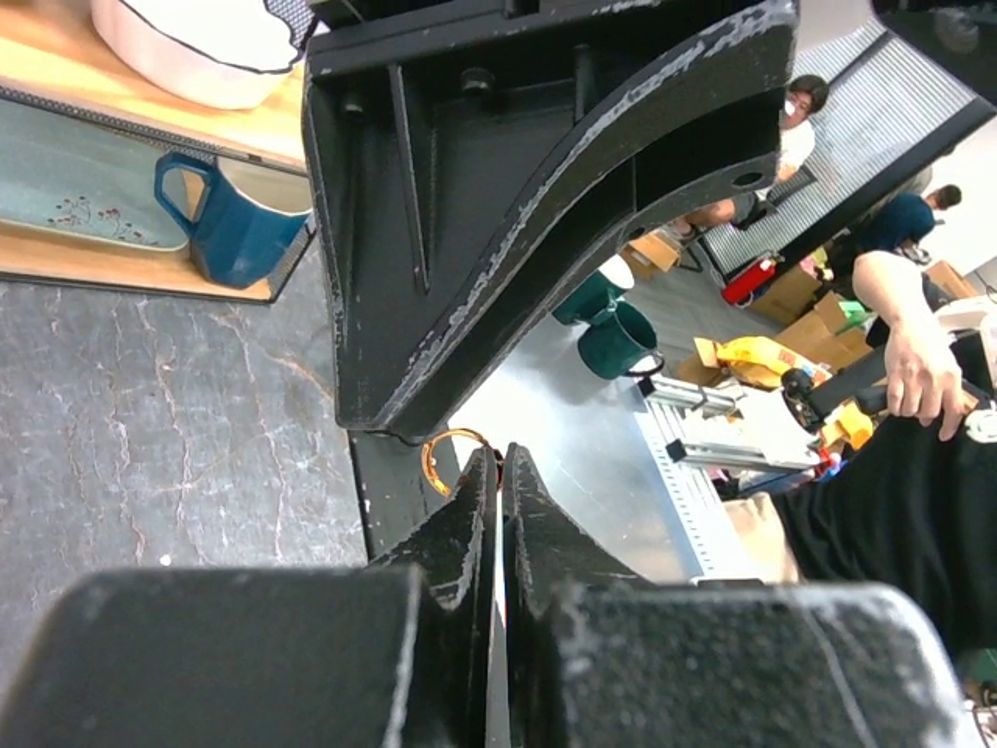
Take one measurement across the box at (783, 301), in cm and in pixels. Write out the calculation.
True size ≈ 37.6 cm
Opposite edges: (768, 317), (810, 275)
Apparent size = √((810 - 768)² + (317 - 275)²) = 59 px
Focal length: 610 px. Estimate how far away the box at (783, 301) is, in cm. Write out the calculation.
Distance from the camera = focal length × true size / apparent size = 610 × 37.6 / 59 = 388.7 cm
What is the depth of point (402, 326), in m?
0.138
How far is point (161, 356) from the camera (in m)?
0.486
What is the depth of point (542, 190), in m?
0.120
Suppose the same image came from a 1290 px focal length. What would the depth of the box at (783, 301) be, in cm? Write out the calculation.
Distance from the camera = focal length × true size / apparent size = 1290 × 37.6 / 59 = 822.1 cm
